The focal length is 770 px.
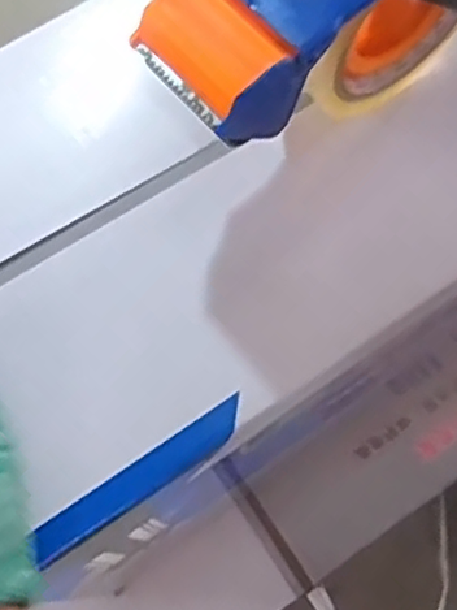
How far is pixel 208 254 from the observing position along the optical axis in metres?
0.350

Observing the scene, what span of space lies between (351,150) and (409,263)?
62mm

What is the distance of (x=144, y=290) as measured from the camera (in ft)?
1.127

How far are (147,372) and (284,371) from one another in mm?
59

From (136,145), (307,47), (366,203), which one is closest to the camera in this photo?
(307,47)

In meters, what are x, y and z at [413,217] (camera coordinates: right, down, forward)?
(0.086, -0.041, 0.360)

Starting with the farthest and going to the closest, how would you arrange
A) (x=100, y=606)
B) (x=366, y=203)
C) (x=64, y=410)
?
(x=100, y=606)
(x=366, y=203)
(x=64, y=410)

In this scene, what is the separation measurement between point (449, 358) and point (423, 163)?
27.9 centimetres

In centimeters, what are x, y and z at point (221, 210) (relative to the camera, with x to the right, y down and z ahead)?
(-0.3, -4.4, 35.6)

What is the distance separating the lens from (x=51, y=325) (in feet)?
1.066

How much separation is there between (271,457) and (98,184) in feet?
0.899

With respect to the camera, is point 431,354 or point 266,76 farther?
point 431,354

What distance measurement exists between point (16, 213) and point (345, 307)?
18.2cm

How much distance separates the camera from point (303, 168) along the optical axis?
0.358 m

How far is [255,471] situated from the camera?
1.939 feet

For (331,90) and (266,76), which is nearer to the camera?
(266,76)

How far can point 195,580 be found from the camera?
568mm

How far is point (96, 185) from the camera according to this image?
0.414m

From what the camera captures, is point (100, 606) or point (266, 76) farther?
point (100, 606)

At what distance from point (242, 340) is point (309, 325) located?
0.099ft

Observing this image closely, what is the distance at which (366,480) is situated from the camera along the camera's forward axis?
1.931 ft

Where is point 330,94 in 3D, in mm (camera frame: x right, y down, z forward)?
(44, -92, 330)

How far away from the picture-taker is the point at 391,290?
0.345m
